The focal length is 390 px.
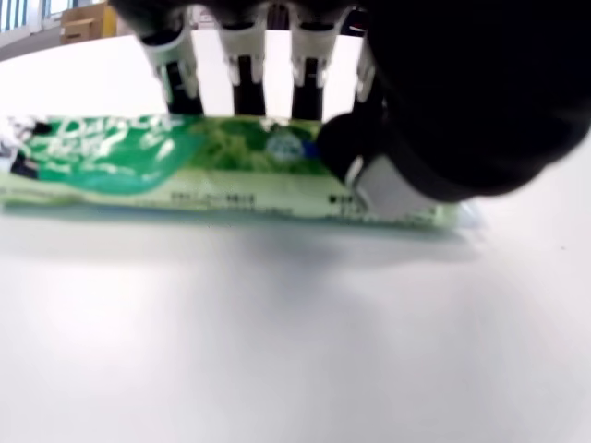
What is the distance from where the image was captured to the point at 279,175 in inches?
4.67

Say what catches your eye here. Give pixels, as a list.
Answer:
- toothpaste (186, 166)
